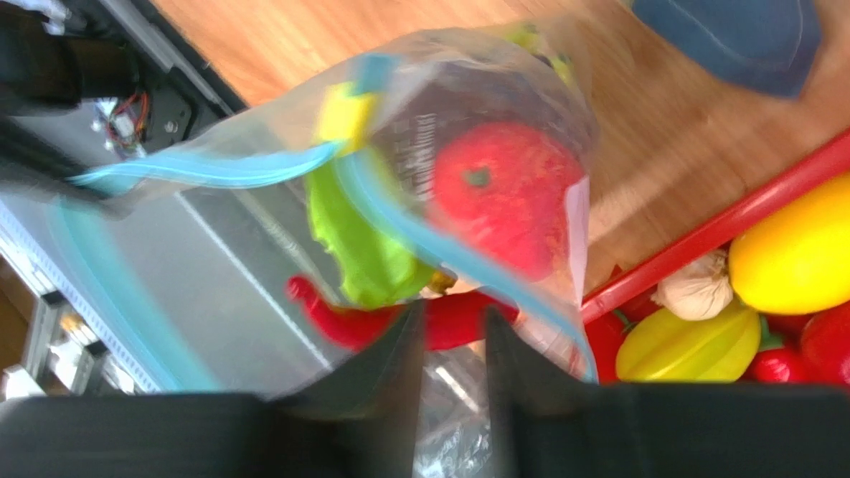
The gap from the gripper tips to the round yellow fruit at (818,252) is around 20.1 cm.
